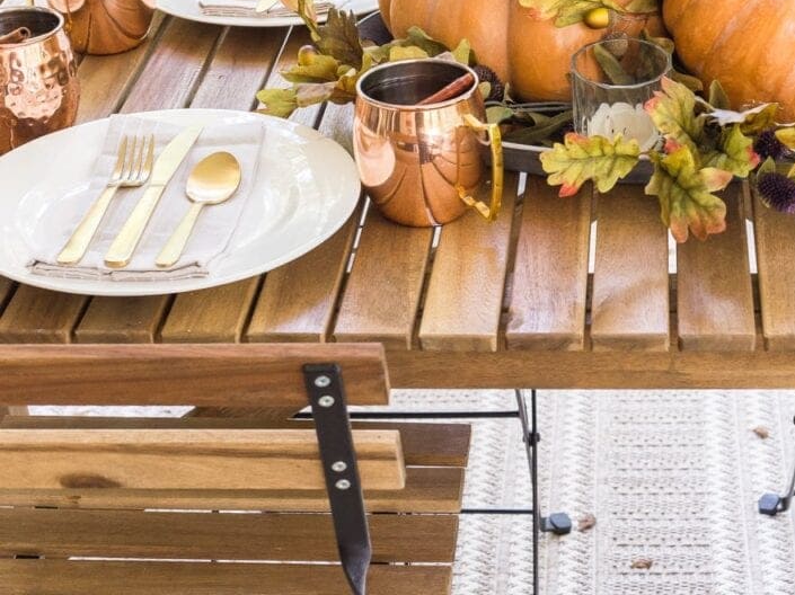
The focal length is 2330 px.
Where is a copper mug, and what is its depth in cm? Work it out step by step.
Pixel: (424, 144)
Edge pixels: (386, 63), (459, 215)
Apparent span = √((459 - 386)² + (215 - 63)²) = 169 px
Physical span ≈ 14.4 cm
Distance = focal length · physical span / apparent span = 2330 · 14.4 / 169 = 198.5 cm
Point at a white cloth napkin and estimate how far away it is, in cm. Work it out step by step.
Pixel: (164, 215)
Edge pixels: (34, 269), (262, 150)
Apparent span = √((262 - 34)² + (269 - 150)²) = 257 px
Physical span ≈ 21.8 cm
Distance = focal length · physical span / apparent span = 2330 · 21.8 / 257 = 197.6 cm
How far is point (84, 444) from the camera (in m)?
1.75
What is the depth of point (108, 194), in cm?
201.1
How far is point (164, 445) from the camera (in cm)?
174.8
